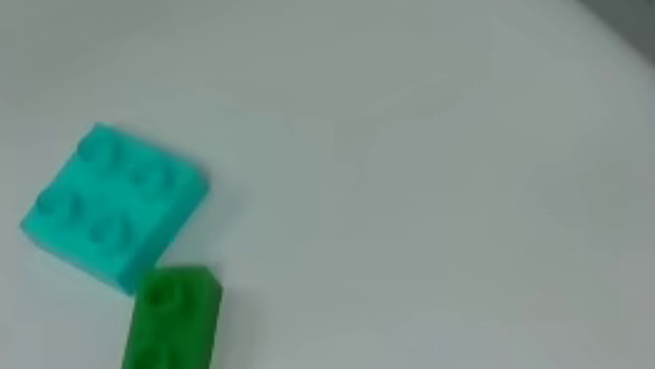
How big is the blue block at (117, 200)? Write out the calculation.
Actual size ≈ 3.2 cm
Edge pixels: (74, 262), (155, 148)
Size in the image = √((155 − 74)² + (262 − 148)²) = 140 px
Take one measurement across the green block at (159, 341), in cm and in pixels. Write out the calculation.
Actual size ≈ 1.8 cm
Edge pixels: (128, 336), (209, 350)
Size in the image = √((209 − 128)² + (350 − 336)²) = 82 px
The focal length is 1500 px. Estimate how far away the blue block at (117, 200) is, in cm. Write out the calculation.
Distance = focal length × actual size ÷ size in the image = 1500 × 3.2 ÷ 140 = 34.3 cm
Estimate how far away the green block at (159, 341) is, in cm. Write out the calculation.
Distance = focal length × actual size ÷ size in the image = 1500 × 1.8 ÷ 82 = 32.9 cm
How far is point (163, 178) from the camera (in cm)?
33.5
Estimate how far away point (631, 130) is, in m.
0.31
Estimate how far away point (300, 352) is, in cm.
30.8
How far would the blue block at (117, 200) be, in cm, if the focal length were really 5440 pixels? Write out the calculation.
Distance = focal length × actual size ÷ size in the image = 5440 × 3.2 ÷ 140 = 124.3 cm
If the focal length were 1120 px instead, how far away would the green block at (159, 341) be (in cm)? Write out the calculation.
Distance = focal length × actual size ÷ size in the image = 1120 × 1.8 ÷ 82 = 24.6 cm
